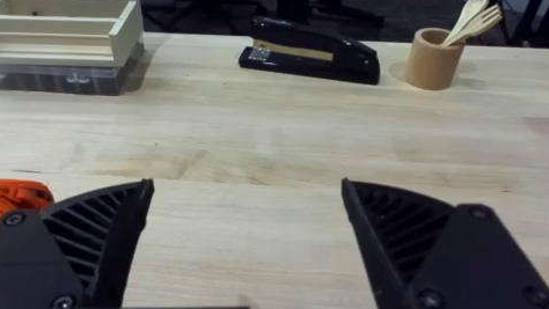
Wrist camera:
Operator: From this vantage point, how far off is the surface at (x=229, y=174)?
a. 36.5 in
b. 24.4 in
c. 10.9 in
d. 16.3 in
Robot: d. 16.3 in
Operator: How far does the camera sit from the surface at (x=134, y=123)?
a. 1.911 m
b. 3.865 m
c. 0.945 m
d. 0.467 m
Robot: d. 0.467 m
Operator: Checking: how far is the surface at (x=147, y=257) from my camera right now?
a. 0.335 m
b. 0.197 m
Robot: a. 0.335 m
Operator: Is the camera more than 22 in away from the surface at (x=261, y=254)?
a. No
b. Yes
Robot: a. No
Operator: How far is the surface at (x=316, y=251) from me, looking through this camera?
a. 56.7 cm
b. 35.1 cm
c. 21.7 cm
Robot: b. 35.1 cm
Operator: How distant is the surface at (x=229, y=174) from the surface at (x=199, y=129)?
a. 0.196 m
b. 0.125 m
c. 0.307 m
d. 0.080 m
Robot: d. 0.080 m
